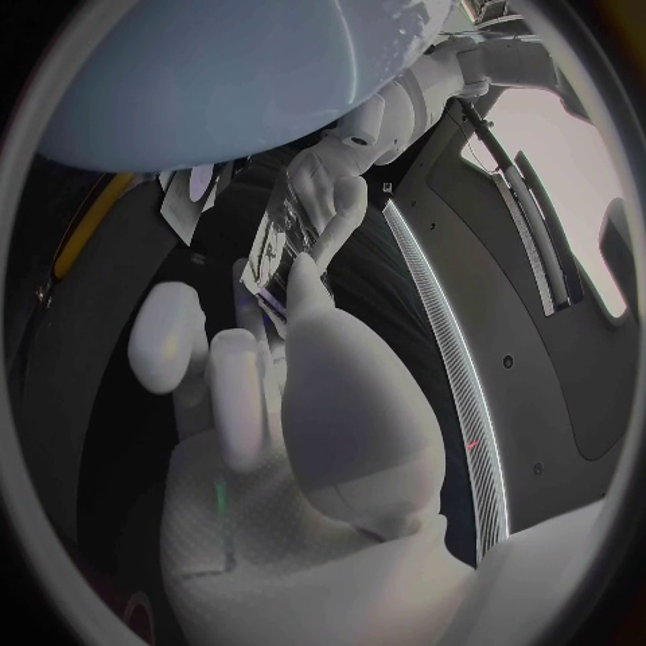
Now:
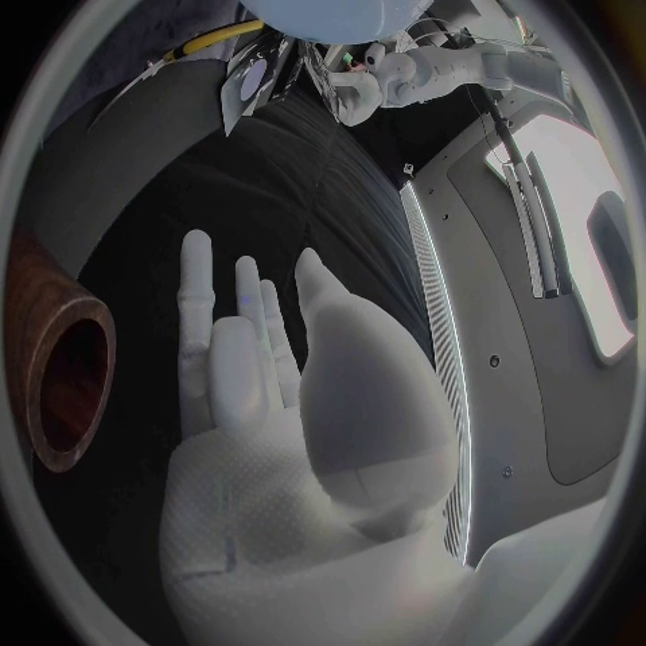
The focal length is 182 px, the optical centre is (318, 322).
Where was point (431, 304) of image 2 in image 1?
[433, 318]
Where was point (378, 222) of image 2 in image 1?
[368, 254]
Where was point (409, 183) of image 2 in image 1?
[391, 201]
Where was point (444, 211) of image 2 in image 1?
[430, 221]
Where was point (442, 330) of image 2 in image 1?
[448, 340]
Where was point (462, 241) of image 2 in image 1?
[453, 246]
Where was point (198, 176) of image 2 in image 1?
[176, 268]
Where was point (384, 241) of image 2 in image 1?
[377, 273]
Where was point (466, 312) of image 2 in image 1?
[470, 319]
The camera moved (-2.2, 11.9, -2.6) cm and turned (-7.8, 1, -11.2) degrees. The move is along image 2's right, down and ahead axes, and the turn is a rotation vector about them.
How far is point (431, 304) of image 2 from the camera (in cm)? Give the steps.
Match in image 1: (433, 318)
Lens distortion: too large to triangulate
Depth by eye ≈ 147.0 cm
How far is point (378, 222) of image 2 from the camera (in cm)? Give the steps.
Match in image 1: (368, 254)
Lens distortion: too large to triangulate
Depth by eye ≈ 134.5 cm
